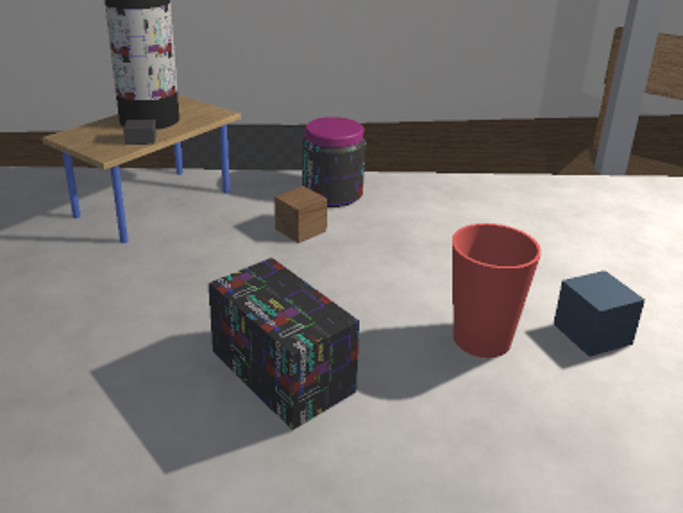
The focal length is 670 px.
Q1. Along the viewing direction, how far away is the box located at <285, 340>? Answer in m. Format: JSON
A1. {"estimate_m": 0.544}

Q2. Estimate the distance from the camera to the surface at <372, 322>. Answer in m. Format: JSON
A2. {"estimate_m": 0.697}

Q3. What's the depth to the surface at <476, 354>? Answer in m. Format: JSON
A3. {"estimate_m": 0.657}

